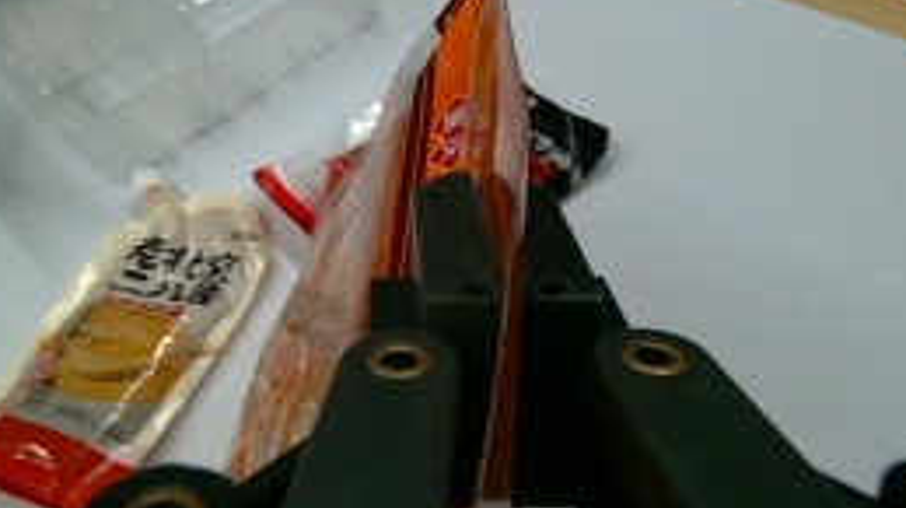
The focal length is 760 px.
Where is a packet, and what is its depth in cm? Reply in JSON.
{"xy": [64, 429], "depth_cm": 29.1}
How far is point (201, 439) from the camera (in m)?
0.306
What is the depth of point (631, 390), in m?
0.065
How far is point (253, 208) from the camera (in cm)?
38.0
